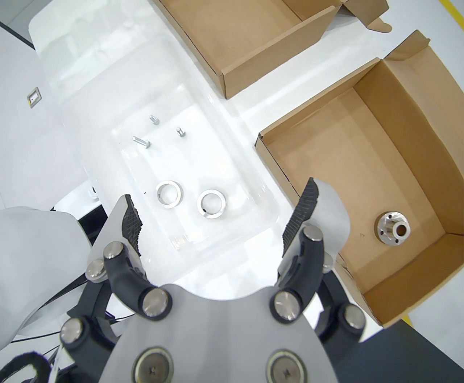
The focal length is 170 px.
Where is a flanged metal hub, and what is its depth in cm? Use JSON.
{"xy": [393, 228], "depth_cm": 25.3}
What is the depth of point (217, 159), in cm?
31.2
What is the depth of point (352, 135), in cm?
28.9
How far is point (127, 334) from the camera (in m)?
0.050
